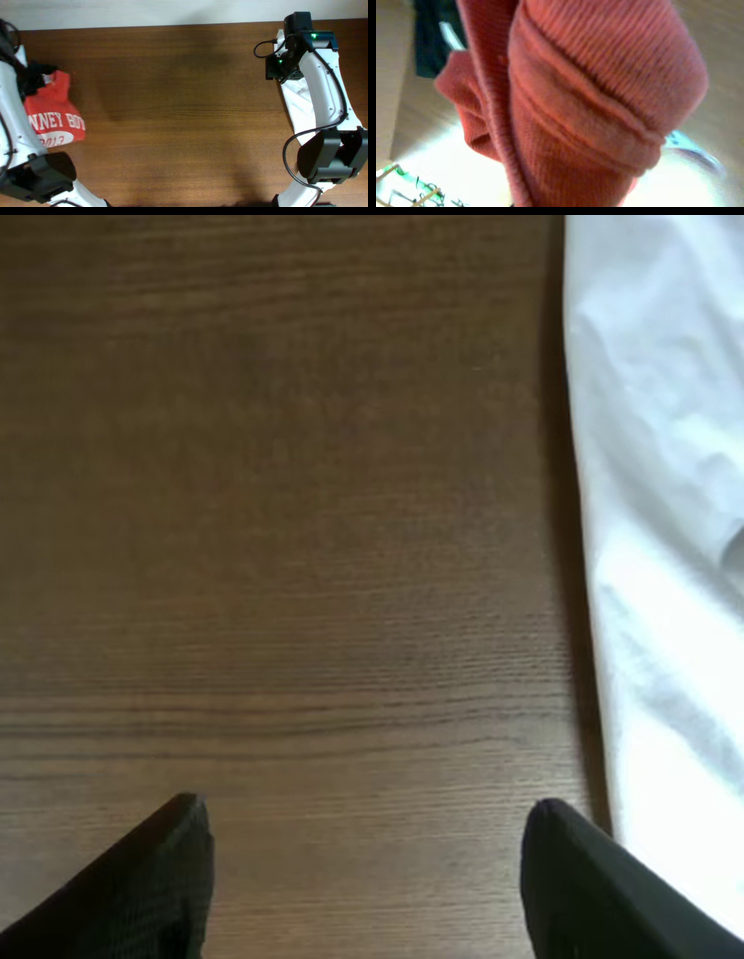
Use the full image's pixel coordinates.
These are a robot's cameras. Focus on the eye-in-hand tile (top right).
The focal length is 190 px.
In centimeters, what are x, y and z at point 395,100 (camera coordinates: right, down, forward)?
(-38.4, -0.9, 42.7)

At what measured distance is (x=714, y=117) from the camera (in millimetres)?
317

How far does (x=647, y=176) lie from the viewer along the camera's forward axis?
36.2 cm

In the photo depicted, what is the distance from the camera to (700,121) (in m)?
0.323

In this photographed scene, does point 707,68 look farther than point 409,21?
No

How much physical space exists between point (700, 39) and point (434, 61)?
48.0cm

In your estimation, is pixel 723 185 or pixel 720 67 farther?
pixel 723 185

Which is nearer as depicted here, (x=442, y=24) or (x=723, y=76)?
(x=723, y=76)

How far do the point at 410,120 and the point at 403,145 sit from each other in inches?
3.01

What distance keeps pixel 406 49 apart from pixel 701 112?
59.4 centimetres

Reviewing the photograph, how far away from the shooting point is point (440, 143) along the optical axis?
1.436 feet

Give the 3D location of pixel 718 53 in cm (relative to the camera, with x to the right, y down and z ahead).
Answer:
(25.2, -8.2, 29.7)

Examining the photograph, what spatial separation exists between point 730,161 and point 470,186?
54.1 cm

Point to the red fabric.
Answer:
(594, 109)

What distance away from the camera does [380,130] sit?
43.6 centimetres

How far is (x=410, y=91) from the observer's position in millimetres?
420

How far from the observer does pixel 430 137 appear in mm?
438

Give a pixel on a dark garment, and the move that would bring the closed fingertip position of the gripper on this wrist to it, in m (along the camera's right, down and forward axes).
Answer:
[430, 40], offset (-0.250, -0.157, 0.261)

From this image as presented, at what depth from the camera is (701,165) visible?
1.111ft
